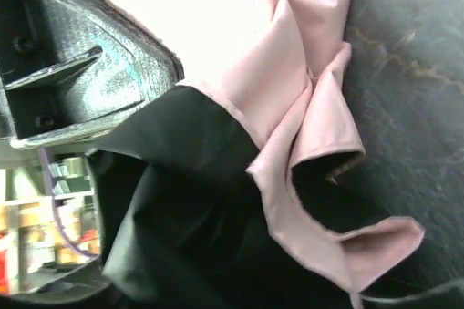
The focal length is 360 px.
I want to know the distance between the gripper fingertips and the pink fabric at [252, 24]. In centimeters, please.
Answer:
8.3 cm
